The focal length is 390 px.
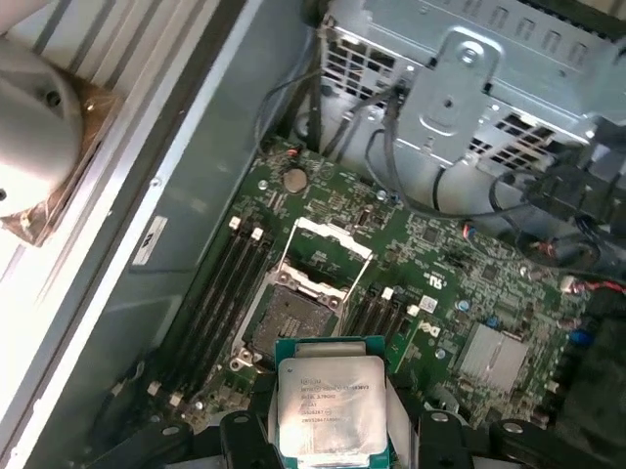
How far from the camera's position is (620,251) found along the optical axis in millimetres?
241

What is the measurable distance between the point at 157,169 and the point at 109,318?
97mm

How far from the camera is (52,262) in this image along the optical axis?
0.355 m

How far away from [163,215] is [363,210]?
0.523 feet

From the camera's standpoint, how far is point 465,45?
25.4cm

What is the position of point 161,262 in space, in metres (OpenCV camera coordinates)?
(-0.096, 0.015, 0.249)

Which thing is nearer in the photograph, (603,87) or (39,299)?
(603,87)

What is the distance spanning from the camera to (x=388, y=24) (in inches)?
10.05

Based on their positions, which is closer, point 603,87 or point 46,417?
point 46,417

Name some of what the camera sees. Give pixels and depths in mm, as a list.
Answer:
- cpu cover (313, 228): 328 mm

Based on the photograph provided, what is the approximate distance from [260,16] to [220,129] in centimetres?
6.9

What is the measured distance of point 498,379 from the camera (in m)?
0.307

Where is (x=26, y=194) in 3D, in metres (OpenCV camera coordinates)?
(-0.246, -0.038, 0.333)

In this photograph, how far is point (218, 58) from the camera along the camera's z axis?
0.186m

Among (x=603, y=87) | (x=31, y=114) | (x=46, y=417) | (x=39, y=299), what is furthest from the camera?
(x=39, y=299)

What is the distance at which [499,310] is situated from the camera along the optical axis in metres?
0.321

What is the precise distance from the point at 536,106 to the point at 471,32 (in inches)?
2.56

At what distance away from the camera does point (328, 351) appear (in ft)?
0.526
